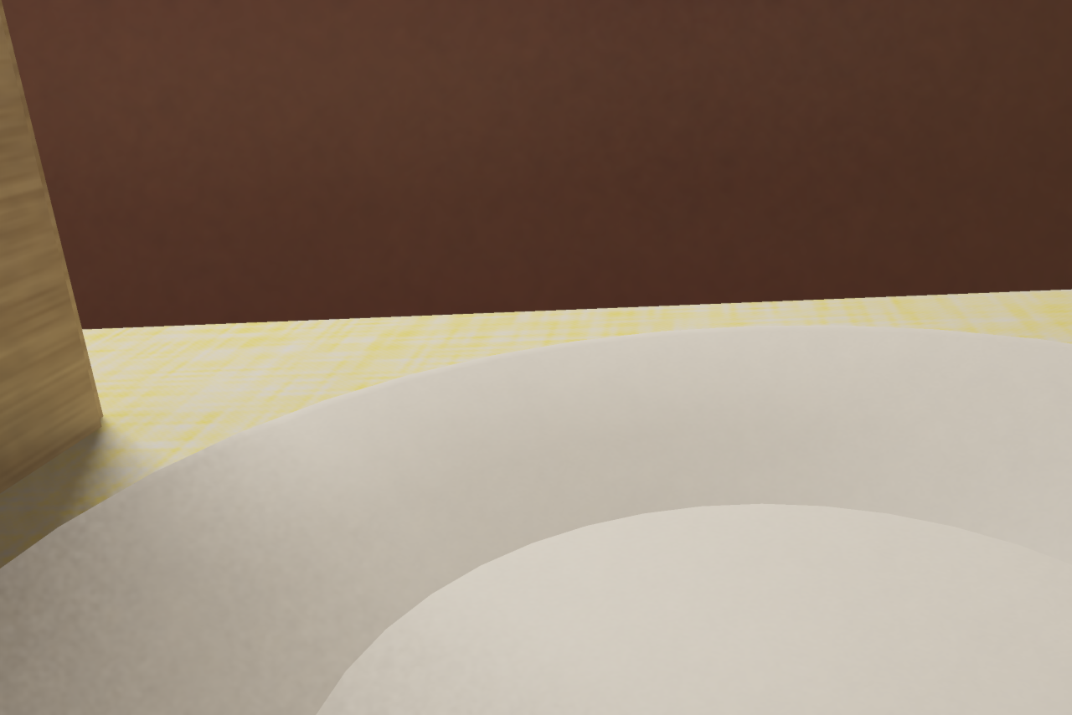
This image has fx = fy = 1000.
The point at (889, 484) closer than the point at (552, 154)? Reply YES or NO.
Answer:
YES.
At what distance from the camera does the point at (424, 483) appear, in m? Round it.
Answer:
0.14 meters.
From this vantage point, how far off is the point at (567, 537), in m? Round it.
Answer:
0.14 meters.
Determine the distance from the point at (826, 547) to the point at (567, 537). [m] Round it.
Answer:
0.03 meters.
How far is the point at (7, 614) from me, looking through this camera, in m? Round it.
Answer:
0.11 meters.
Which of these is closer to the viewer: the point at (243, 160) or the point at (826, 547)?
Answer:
The point at (826, 547).
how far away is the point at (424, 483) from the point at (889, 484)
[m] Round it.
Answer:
0.07 meters.
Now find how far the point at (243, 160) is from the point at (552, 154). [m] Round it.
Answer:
0.14 meters.
